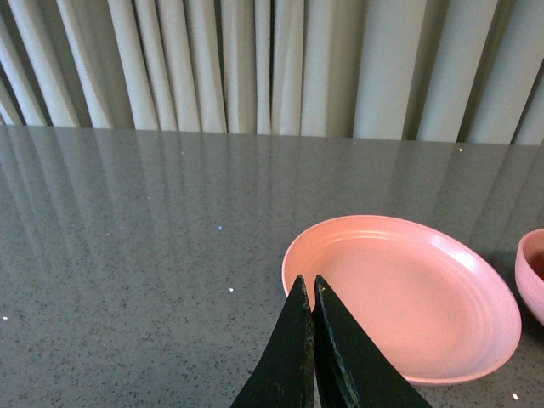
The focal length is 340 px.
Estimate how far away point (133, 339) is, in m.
0.27
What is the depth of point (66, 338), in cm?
26.8
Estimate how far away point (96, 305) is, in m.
0.30
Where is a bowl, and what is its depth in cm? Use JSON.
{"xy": [529, 285], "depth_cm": 27.0}
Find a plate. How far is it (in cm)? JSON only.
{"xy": [435, 308], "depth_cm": 29.7}
